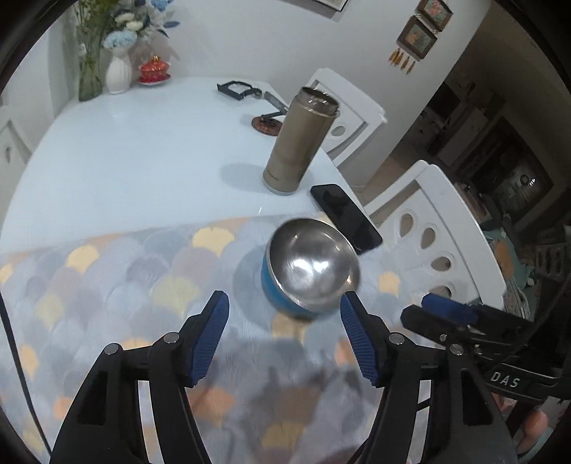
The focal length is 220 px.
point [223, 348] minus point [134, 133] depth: -137 mm
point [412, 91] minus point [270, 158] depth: 577 mm
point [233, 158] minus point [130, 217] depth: 140 mm
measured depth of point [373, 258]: 361 mm
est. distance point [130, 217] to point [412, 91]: 1482 mm
